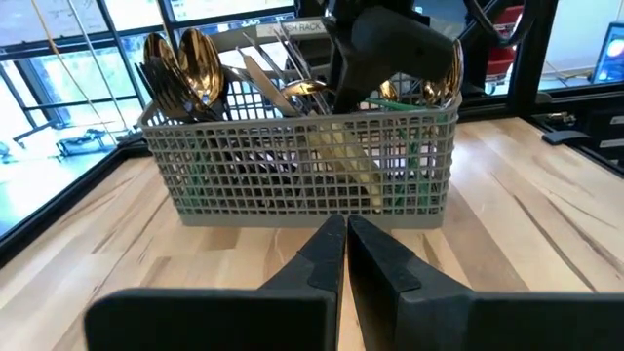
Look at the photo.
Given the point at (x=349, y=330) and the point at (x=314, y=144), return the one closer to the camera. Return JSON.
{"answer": "point at (x=349, y=330)"}
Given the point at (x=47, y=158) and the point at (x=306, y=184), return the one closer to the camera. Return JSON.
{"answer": "point at (x=306, y=184)"}
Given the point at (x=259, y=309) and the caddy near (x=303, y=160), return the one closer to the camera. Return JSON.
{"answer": "point at (x=259, y=309)"}
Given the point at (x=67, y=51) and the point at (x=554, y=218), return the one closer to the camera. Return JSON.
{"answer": "point at (x=554, y=218)"}
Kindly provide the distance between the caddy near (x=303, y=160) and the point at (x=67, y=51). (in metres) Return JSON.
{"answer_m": 3.345}
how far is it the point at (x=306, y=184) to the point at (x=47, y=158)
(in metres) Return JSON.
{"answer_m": 3.310}
